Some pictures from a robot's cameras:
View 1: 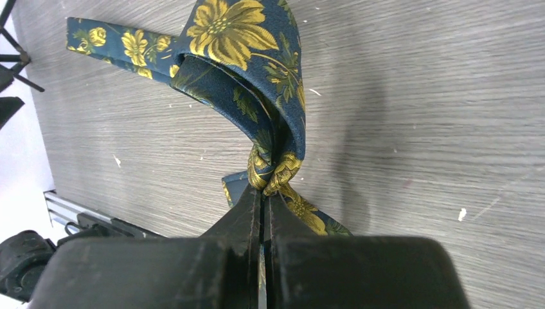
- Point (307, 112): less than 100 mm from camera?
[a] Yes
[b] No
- b
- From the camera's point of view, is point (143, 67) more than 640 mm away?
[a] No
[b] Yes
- a
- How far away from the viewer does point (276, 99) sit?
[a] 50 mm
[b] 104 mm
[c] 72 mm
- b
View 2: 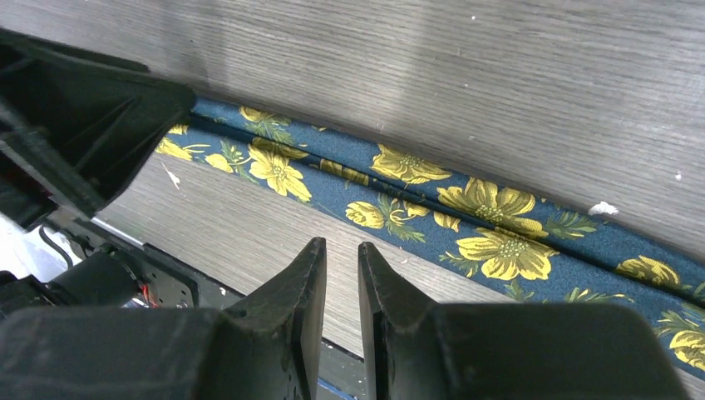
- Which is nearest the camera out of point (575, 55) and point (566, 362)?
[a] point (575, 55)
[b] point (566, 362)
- b
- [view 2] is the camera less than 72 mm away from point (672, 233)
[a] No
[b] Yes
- a
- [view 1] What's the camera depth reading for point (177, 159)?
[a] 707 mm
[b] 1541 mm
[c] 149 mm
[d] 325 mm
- d
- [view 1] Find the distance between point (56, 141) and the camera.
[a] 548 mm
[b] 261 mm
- a
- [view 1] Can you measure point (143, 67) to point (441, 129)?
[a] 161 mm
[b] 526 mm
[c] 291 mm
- c
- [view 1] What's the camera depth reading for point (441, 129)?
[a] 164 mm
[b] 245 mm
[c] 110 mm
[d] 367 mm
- a
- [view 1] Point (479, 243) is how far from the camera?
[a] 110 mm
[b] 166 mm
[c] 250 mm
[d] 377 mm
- b
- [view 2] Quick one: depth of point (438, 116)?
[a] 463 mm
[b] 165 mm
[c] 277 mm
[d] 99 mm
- b
